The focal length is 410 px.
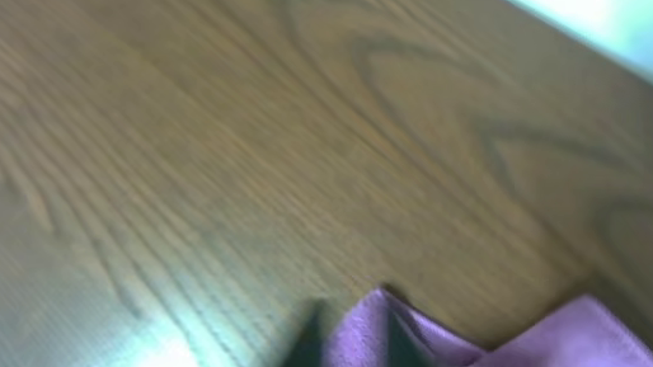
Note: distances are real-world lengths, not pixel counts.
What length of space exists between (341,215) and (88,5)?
0.921 ft

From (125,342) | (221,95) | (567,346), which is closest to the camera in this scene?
(567,346)

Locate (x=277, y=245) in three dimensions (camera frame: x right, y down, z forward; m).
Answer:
(-0.032, 0.042, 0.281)

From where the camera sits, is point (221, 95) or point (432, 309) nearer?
point (432, 309)

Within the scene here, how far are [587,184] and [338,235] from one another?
0.551ft

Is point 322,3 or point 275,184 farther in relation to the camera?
point 322,3

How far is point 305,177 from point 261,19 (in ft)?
0.444

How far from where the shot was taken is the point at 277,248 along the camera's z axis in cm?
28.1

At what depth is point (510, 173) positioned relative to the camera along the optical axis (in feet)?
0.887

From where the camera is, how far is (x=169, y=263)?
0.947ft

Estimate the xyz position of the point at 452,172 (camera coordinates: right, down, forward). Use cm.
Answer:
(8.6, -0.8, 27.6)

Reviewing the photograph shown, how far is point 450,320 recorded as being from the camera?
0.834 ft

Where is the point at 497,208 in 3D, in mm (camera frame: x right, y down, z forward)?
(113, 17, 266)

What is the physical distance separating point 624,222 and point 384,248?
0.155 metres

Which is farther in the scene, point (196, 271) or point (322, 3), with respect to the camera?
point (322, 3)

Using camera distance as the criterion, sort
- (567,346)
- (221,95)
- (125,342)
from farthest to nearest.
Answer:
(221,95)
(125,342)
(567,346)

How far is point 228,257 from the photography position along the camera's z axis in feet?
0.931

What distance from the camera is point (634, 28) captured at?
0.267 meters

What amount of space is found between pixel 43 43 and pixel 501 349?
41.6cm

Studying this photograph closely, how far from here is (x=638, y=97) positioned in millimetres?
270

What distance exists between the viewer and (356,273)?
26.9 centimetres

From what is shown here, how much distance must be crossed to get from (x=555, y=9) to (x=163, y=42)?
0.303 metres

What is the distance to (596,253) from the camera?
251 millimetres
